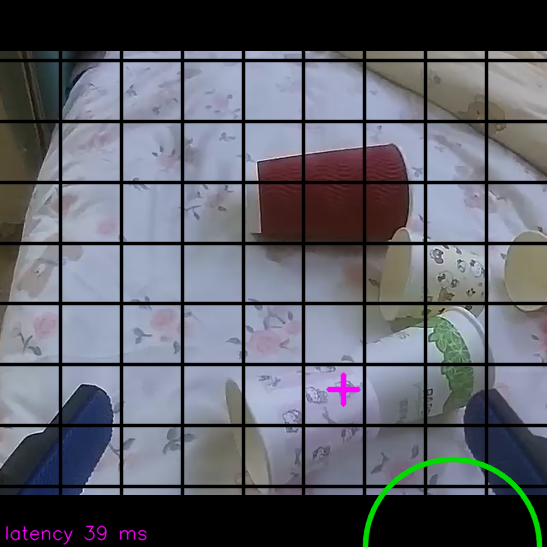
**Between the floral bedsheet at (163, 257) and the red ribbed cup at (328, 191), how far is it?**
14.0 centimetres

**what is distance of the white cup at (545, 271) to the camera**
29.9 centimetres

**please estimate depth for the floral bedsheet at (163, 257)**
32.5 centimetres

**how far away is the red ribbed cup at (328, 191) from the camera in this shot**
31.3 centimetres

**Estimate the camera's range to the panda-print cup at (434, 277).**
27.2 centimetres

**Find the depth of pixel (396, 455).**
24.7 centimetres

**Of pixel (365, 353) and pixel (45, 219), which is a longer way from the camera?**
pixel (45, 219)

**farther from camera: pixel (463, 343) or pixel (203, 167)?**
pixel (203, 167)

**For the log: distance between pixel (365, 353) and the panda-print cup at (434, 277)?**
7.9 centimetres

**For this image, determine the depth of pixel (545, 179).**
44.1 centimetres

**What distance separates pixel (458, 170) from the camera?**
45.1 centimetres

